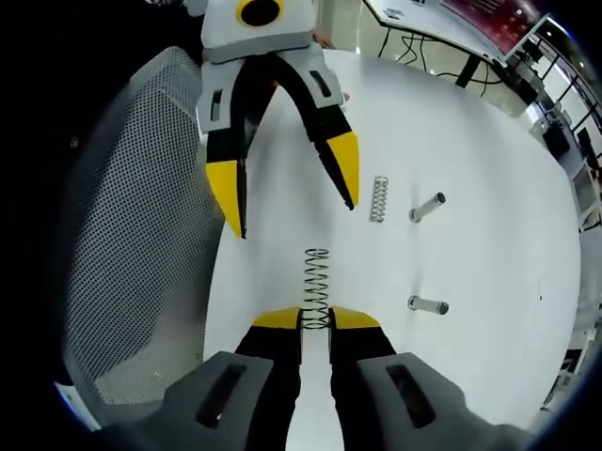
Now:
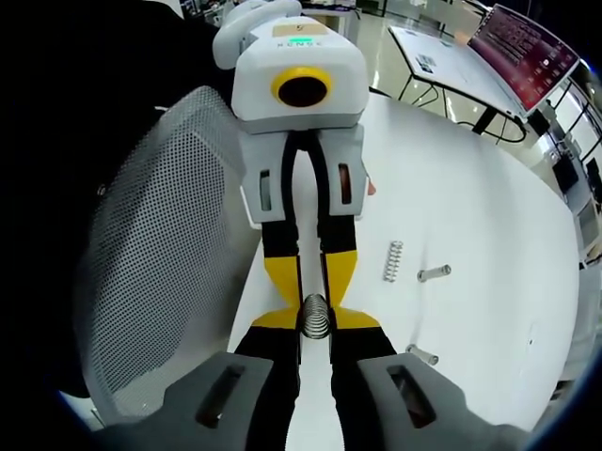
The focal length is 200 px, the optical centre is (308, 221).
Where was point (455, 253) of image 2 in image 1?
[448, 193]
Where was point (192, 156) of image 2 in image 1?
[160, 112]
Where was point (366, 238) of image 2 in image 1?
hidden
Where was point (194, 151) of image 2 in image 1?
[162, 107]
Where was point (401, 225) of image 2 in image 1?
[384, 164]
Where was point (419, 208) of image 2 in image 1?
[403, 147]
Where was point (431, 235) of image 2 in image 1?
[419, 174]
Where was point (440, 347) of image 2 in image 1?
[446, 297]
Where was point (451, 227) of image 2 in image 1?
[439, 167]
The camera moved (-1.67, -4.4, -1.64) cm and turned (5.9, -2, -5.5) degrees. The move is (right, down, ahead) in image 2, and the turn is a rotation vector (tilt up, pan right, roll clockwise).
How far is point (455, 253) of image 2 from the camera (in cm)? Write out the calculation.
In image 1: (448, 193)
Lens distortion: too large to triangulate
Depth by eye ≈ 23.3 cm
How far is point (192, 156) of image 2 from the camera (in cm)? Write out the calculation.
In image 1: (160, 112)
Lens distortion: too large to triangulate
Depth by eye ≈ 17.2 cm
